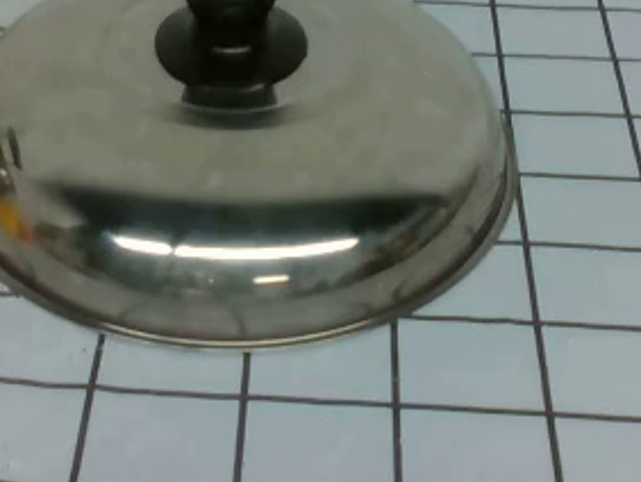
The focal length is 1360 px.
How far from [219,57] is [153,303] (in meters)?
0.095

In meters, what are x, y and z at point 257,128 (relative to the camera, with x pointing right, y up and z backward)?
(-0.022, 0.039, -0.472)

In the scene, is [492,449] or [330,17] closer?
[492,449]

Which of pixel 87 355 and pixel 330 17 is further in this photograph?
pixel 330 17

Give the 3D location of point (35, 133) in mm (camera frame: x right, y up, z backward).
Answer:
(-99, 37, -469)

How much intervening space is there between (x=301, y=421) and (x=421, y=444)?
38mm

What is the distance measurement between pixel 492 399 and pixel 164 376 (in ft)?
0.347

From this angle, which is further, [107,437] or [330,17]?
[330,17]

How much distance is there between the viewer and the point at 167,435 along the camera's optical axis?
0.423 meters

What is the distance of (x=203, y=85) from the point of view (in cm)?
48.1

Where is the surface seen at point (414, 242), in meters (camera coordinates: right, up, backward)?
(0.032, 0.000, -0.466)

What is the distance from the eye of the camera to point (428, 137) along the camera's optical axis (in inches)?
19.54

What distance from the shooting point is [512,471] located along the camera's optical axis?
0.423 m

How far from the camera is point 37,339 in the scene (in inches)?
17.66

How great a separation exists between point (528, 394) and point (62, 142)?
0.177 metres

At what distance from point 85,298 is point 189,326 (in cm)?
3.7

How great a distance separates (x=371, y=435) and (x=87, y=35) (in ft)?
0.629

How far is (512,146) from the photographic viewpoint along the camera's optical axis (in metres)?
0.547

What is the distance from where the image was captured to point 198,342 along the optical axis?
45.2 centimetres

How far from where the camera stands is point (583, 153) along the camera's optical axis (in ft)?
1.796

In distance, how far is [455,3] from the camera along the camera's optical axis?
62.0cm
